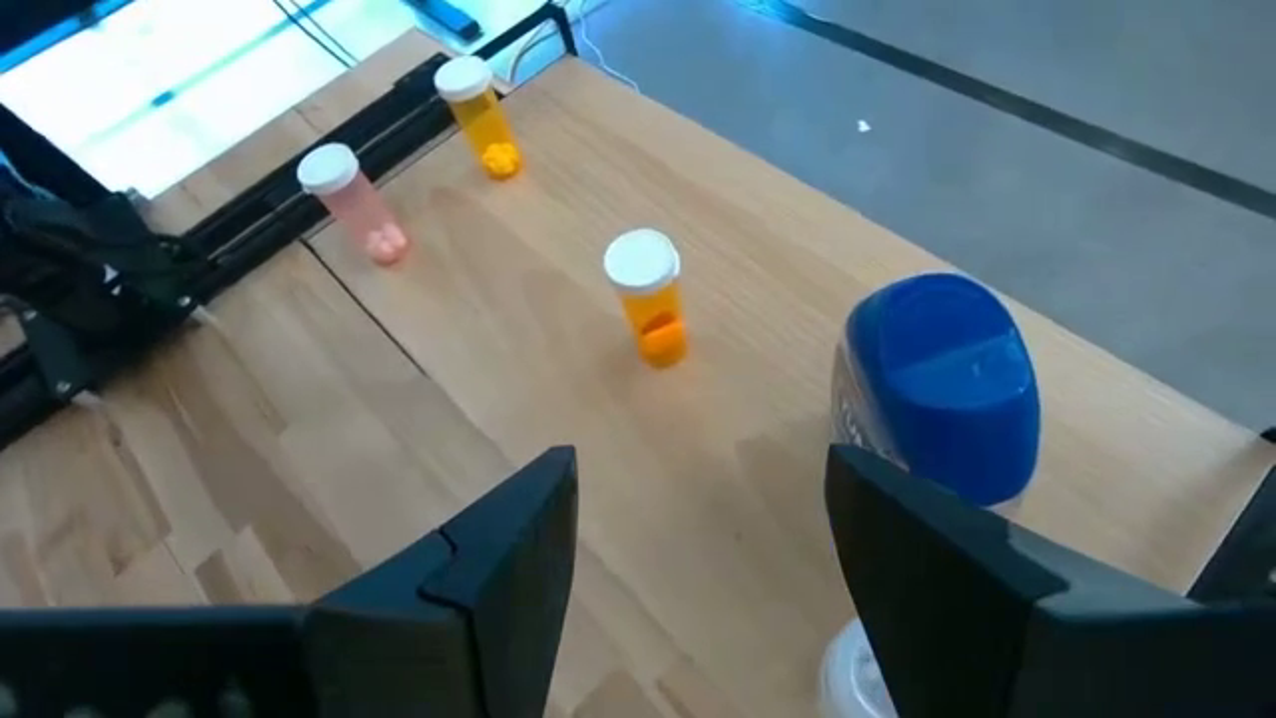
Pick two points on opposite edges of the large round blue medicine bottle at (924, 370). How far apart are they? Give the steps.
True size: about 5.4 cm
Opposite edges: (843, 334), (1038, 420)
Size in the image = sqrt((1038 - 843)^2 + (420 - 334)^2) = 213 px
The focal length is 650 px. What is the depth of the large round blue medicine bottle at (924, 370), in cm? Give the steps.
Distance from the camera = focal length * true size / size in the image = 650 * 5.4 / 213 = 16.5 cm
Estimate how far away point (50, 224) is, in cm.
46.8
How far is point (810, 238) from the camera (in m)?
0.301
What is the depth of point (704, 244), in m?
0.309
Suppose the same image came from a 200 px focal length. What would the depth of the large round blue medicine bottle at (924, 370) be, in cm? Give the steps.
Distance from the camera = focal length * true size / size in the image = 200 * 5.4 / 213 = 5.1 cm
